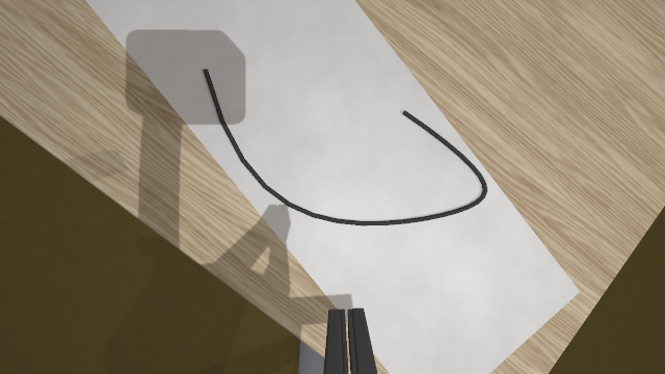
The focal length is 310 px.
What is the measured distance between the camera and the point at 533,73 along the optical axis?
354 mm

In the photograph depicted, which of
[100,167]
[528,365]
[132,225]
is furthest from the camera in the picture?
[132,225]

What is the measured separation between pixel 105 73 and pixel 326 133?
236 mm

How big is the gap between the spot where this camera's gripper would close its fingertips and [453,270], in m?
0.270

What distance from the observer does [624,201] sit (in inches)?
14.21

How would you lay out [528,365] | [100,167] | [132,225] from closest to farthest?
1. [100,167]
2. [528,365]
3. [132,225]

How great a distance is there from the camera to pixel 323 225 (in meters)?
0.331

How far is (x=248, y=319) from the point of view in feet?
3.901

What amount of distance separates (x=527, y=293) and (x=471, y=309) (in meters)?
0.068

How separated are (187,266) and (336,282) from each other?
1.030m

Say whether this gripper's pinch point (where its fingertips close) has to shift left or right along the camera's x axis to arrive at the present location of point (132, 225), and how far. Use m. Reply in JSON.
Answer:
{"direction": "left", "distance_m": 0.760}

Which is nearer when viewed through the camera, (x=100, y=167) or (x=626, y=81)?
(x=100, y=167)

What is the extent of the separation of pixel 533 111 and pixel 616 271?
0.211m

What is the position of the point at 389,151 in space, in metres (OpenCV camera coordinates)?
(0.062, -0.040, 0.338)

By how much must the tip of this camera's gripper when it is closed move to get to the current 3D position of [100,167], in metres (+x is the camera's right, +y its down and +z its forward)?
(-0.243, -0.068, 0.204)

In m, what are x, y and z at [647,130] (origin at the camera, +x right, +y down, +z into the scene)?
(0.375, -0.067, 0.365)

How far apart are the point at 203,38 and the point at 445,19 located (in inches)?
10.50

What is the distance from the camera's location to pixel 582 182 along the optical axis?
1.171 feet

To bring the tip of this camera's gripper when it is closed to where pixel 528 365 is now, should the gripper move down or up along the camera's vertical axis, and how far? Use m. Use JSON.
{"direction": "down", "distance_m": 0.154}

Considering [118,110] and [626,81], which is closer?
[118,110]

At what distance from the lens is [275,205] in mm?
327

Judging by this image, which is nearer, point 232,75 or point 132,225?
point 232,75

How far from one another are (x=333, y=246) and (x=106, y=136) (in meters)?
0.260

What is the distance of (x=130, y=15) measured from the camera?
1.044 feet

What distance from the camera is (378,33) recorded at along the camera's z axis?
13.36 inches

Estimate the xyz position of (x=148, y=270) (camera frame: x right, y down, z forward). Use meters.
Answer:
(-0.698, 0.316, 1.161)

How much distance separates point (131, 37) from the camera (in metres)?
0.318
